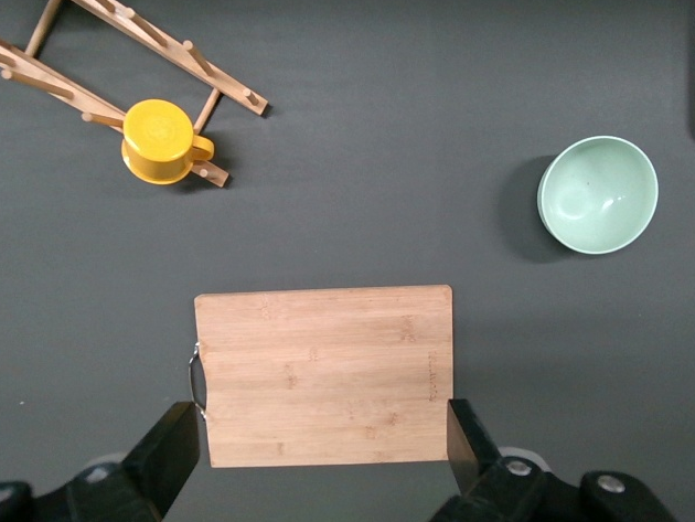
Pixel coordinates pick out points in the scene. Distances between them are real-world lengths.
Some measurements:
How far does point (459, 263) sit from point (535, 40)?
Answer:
Approximately 288 millimetres
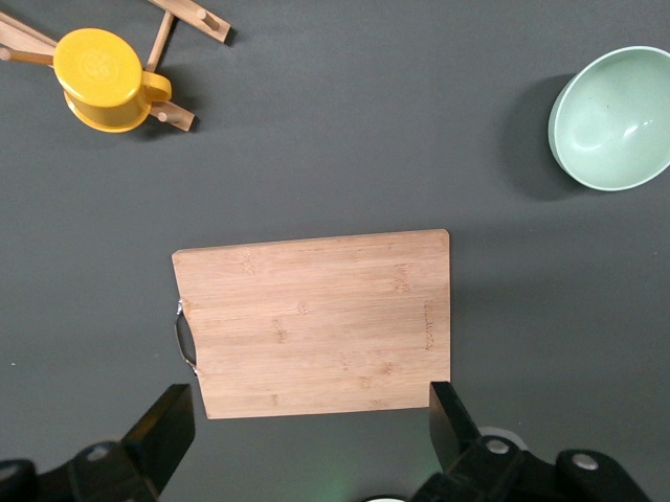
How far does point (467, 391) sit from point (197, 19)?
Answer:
Approximately 545 millimetres
